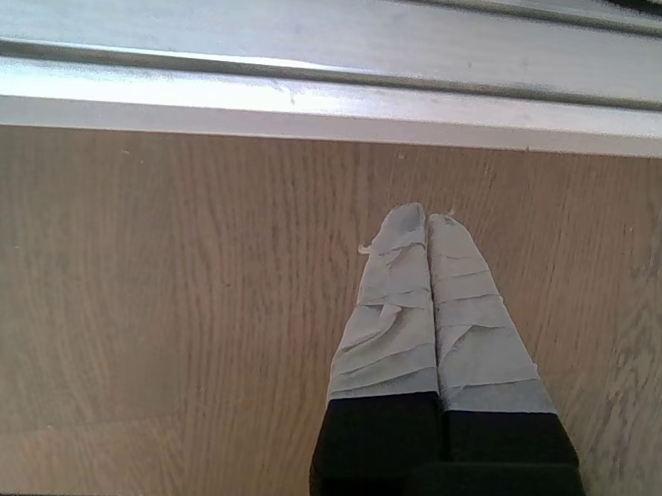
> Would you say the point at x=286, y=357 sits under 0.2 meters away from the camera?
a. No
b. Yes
a
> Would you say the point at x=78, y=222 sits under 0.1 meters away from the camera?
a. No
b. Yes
a
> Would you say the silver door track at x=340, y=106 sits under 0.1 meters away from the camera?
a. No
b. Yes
a
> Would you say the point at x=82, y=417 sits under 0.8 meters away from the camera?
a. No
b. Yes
b
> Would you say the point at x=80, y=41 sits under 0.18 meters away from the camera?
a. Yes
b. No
b
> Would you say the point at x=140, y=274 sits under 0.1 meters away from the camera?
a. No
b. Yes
a
